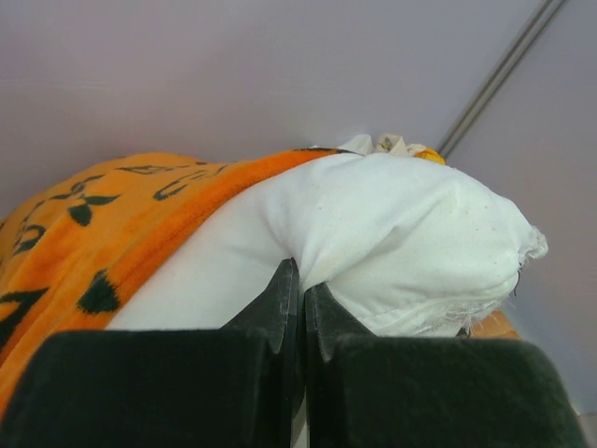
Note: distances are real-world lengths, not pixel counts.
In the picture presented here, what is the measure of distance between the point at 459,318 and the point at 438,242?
39mm

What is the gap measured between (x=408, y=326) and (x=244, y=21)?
0.478m

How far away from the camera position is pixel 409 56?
0.653 m

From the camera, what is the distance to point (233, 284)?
0.494 ft

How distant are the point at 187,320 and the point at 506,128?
839mm

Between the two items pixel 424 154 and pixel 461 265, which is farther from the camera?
pixel 424 154

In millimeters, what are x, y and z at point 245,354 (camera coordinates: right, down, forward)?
(-6, 12, 35)

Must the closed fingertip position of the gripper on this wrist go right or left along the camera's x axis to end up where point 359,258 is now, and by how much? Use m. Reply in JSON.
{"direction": "right", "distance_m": 0.022}

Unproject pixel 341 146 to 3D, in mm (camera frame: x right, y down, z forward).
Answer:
(78, -169, 758)

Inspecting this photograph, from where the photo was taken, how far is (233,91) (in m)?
0.568

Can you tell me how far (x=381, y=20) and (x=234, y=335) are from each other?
2.120ft

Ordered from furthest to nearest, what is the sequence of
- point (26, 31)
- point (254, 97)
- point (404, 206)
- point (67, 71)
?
1. point (254, 97)
2. point (67, 71)
3. point (26, 31)
4. point (404, 206)

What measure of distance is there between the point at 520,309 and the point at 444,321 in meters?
0.768

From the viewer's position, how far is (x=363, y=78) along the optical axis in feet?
2.139

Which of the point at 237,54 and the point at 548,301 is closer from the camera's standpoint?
the point at 237,54

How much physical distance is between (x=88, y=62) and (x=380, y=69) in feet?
1.507

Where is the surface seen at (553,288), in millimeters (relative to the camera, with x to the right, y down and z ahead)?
(510, 126, 736)

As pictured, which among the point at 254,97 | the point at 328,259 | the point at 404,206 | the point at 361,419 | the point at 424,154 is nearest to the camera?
the point at 361,419

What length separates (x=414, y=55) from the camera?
65.6 centimetres

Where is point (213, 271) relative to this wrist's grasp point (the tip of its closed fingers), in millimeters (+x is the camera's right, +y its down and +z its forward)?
(-38, 0, 5)

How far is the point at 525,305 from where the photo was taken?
0.790 metres

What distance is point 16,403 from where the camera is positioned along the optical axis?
3.1cm

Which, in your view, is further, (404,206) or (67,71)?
(67,71)

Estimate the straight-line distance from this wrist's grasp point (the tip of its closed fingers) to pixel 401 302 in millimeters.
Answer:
46

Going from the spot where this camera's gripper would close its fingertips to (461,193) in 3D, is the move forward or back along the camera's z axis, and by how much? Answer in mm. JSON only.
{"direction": "forward", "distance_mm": 22}

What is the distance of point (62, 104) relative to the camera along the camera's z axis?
478 millimetres

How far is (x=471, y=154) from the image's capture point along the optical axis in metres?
0.862
